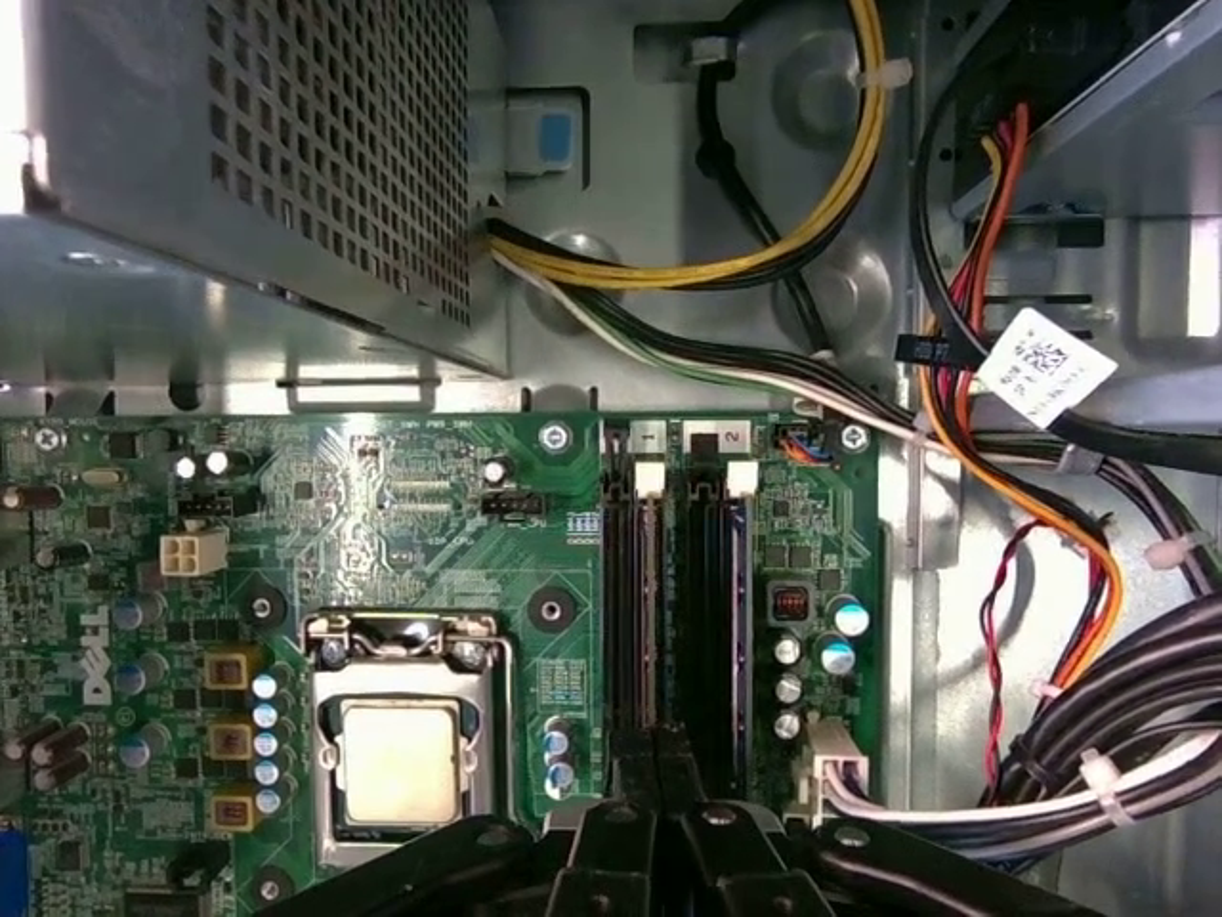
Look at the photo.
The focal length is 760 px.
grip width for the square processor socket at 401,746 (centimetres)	3.0
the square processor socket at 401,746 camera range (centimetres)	18.7
